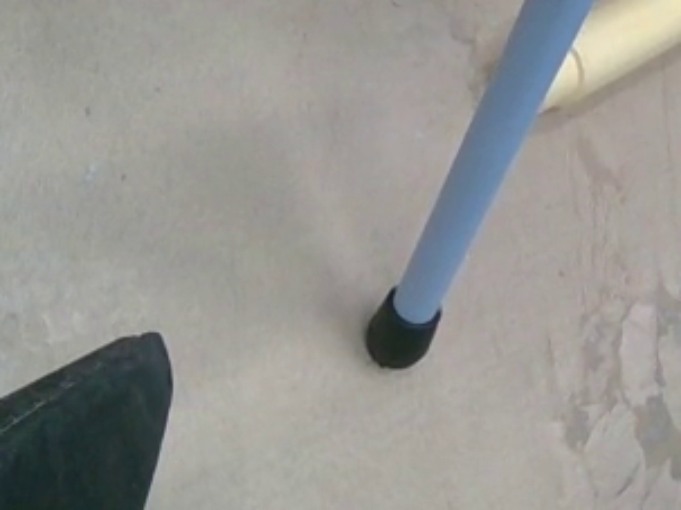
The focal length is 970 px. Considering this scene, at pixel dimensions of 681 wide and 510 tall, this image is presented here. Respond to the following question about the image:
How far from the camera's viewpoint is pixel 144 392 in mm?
143

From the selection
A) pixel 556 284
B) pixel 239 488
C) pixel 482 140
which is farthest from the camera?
pixel 556 284

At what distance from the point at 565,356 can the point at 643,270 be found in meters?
0.064

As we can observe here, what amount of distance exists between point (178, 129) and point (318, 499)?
0.113 metres

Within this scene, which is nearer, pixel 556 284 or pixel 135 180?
pixel 135 180

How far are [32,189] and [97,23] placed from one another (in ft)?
0.170

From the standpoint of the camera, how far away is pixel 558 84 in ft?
1.128

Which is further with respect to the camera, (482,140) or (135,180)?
(135,180)

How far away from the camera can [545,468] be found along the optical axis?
1.111ft

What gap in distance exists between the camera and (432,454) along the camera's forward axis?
1.022 feet

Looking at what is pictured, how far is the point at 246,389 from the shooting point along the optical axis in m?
0.280

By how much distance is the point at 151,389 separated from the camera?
146 mm

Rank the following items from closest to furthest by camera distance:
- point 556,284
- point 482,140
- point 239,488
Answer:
1. point 482,140
2. point 239,488
3. point 556,284

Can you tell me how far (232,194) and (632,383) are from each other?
0.600 ft

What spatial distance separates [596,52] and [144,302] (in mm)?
195

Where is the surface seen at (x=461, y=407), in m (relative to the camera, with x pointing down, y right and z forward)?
(0.050, 0.041, 0.323)

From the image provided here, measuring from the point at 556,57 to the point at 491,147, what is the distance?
0.031m

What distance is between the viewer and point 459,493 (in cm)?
31.5

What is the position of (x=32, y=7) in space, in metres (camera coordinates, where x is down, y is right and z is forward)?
(-0.065, -0.079, 0.267)

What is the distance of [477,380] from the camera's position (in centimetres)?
32.9

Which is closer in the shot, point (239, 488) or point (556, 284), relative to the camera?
point (239, 488)

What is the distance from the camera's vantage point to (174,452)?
0.265 metres

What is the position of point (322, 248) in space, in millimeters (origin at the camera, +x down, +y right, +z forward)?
(-2, -4, 304)
